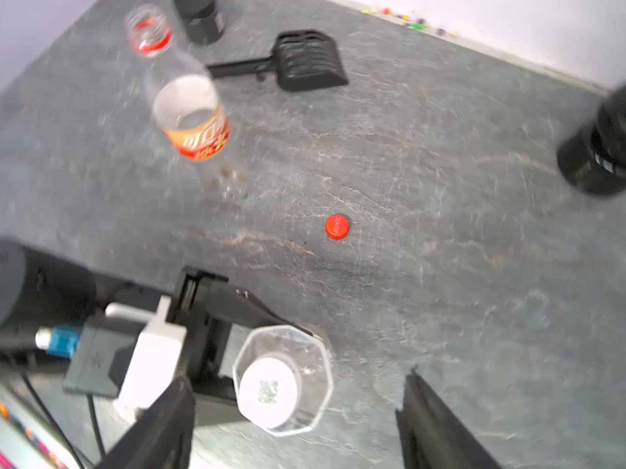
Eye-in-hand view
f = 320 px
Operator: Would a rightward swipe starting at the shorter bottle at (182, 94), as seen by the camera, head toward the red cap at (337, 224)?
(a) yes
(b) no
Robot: a
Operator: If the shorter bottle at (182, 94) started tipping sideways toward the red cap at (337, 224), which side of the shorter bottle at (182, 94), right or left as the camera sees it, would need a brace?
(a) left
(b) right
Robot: b
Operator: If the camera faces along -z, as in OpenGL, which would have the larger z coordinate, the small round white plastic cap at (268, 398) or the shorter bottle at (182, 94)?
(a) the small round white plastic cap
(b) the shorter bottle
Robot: a
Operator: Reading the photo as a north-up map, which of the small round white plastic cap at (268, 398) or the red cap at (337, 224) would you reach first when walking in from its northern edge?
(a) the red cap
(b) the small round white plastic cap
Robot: a
